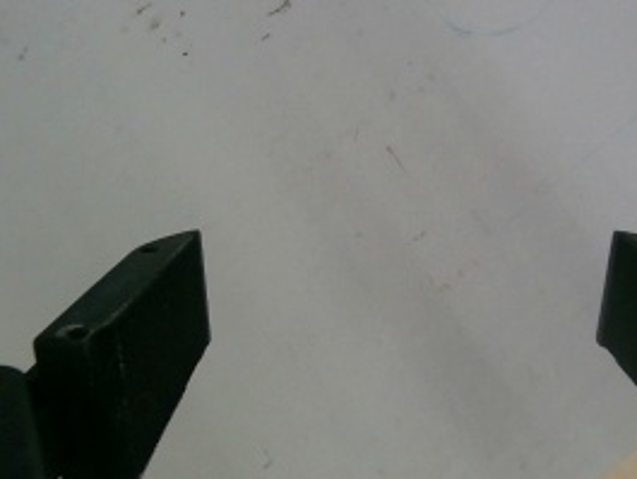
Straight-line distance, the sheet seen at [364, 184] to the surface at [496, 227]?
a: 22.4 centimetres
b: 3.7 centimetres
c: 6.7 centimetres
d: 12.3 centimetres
c
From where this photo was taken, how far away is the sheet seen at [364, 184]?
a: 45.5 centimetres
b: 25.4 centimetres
b
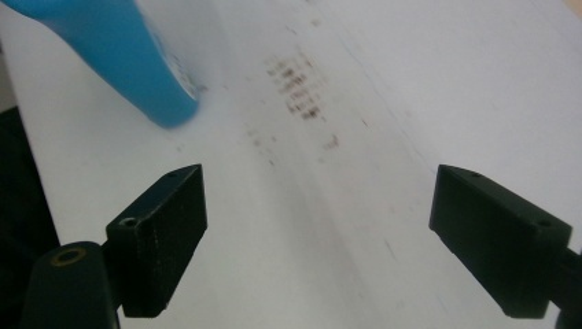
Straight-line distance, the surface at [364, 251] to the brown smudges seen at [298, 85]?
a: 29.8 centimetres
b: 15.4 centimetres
b
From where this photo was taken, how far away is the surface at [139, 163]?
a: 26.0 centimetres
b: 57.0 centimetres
a
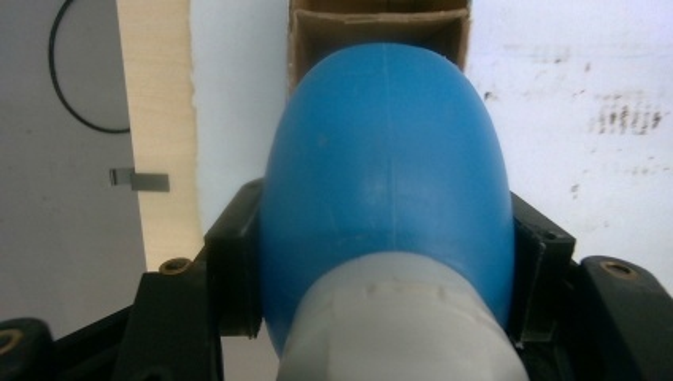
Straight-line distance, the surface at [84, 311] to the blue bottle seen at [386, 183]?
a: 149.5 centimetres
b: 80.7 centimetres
a
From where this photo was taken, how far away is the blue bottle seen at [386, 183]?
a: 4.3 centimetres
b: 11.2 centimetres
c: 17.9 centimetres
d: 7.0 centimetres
d
